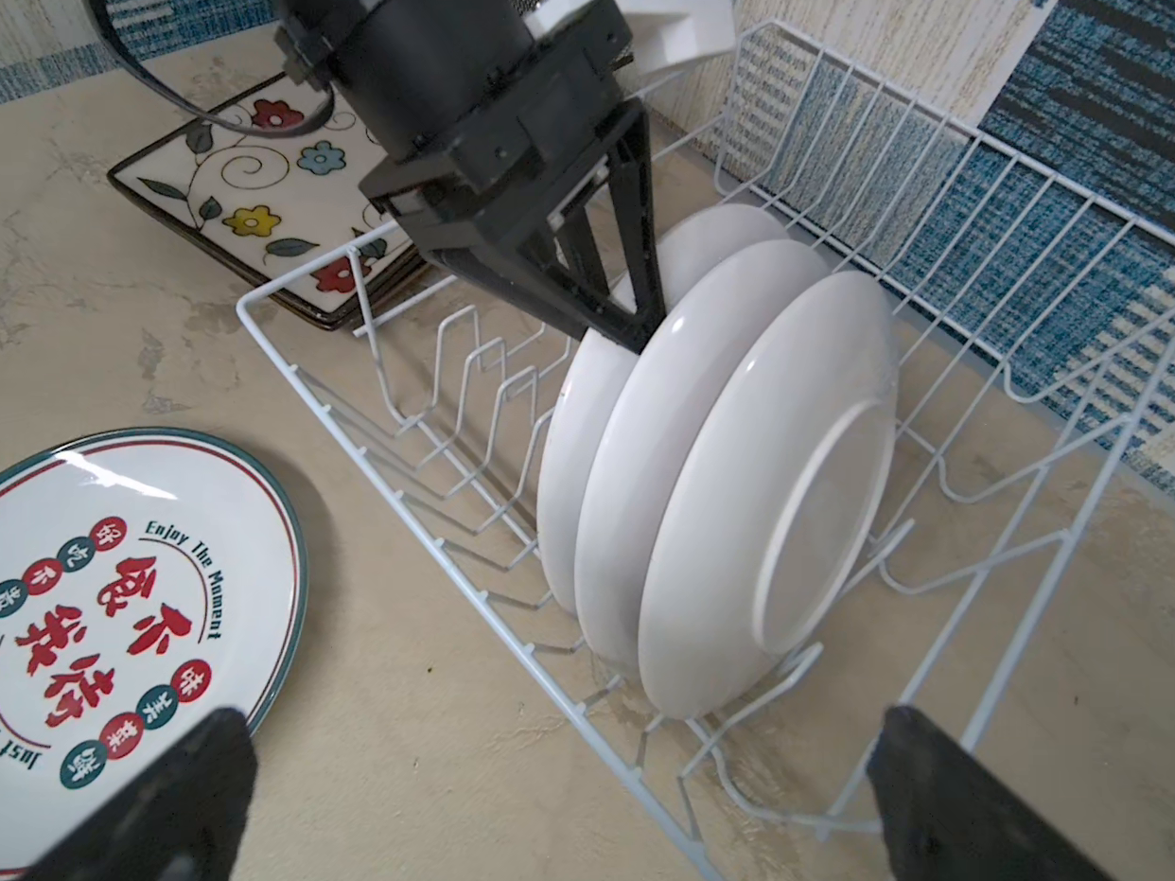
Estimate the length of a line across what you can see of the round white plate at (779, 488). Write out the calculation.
True size ≈ 18.9 cm
Edge pixels: (679, 717), (872, 279)
Size in pixels = sqrt((872 - 679)^2 + (717 - 279)^2) = 479 px
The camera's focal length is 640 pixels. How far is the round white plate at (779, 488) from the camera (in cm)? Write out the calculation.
Depth = focal length * true size / size in pixels = 640 * 18.9 / 479 = 25.3 cm
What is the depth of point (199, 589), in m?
0.337
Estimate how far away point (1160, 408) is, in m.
0.441
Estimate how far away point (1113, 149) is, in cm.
39.6
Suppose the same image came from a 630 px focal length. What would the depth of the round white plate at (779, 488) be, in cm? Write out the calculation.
Depth = focal length * true size / size in pixels = 630 * 18.9 / 479 = 24.9 cm
